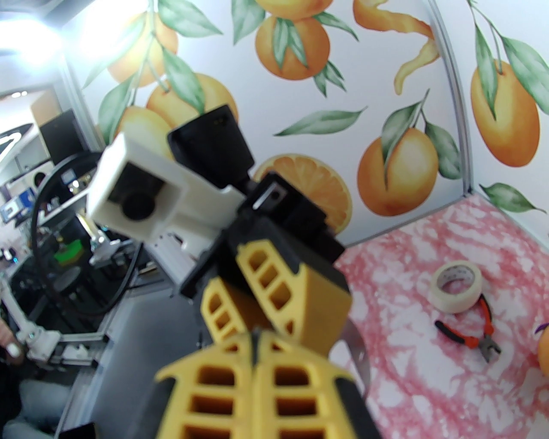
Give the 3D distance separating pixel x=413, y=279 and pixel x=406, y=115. 0.434 m
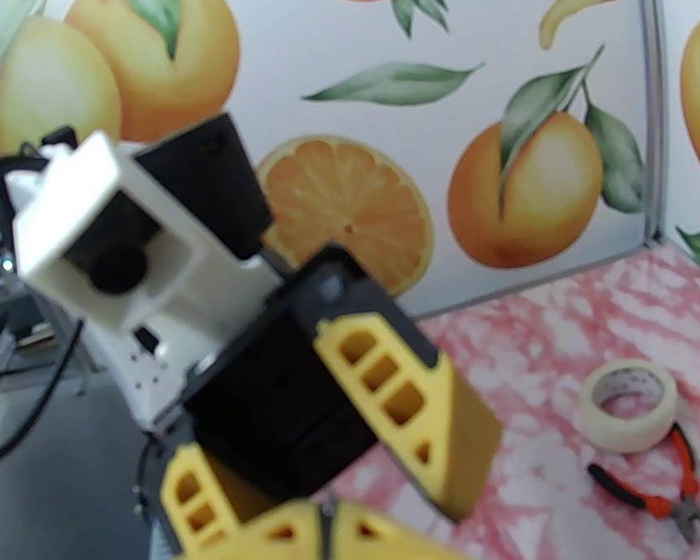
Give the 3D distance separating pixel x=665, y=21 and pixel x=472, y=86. 0.352 m
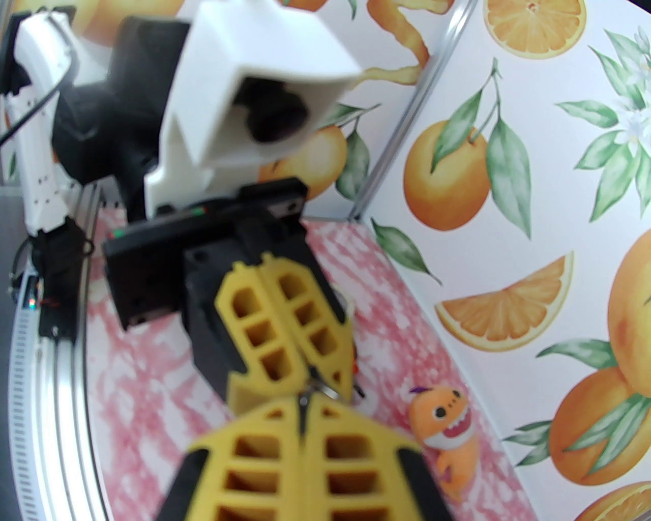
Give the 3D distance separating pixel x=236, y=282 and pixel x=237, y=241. 0.020 m
